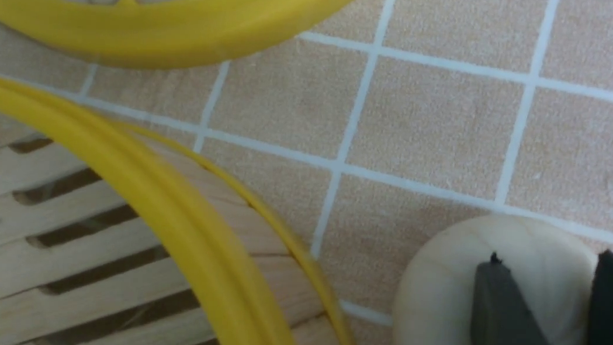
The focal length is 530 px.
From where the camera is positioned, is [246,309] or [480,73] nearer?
[246,309]

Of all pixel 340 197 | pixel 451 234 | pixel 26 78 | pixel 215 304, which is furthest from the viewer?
pixel 26 78

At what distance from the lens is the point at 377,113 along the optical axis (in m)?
0.158

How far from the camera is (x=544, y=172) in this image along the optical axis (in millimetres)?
142

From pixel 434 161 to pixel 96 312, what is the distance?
100 millimetres

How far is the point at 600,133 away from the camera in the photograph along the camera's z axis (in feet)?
0.460

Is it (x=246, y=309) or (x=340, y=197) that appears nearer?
(x=246, y=309)

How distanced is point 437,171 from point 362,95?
1.28 inches

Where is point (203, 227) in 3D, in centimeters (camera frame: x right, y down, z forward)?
(-2.0, 1.1, 10.5)

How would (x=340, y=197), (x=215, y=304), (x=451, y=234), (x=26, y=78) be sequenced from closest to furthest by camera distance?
(x=215, y=304) < (x=451, y=234) < (x=340, y=197) < (x=26, y=78)

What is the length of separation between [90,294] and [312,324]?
0.059m

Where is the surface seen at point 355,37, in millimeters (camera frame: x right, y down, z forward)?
(15, -42, 163)

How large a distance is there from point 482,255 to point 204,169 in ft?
0.263

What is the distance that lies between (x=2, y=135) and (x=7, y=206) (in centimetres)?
2.0

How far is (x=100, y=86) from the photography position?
0.188 m

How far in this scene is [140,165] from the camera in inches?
4.29

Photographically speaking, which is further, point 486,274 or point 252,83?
point 252,83

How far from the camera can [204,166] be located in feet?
0.511

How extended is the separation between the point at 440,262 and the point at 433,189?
3.0cm

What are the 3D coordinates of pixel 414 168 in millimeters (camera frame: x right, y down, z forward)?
(31, -1, 152)

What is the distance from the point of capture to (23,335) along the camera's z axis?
146 millimetres

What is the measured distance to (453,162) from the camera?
15.0 centimetres

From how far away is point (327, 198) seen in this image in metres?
0.158
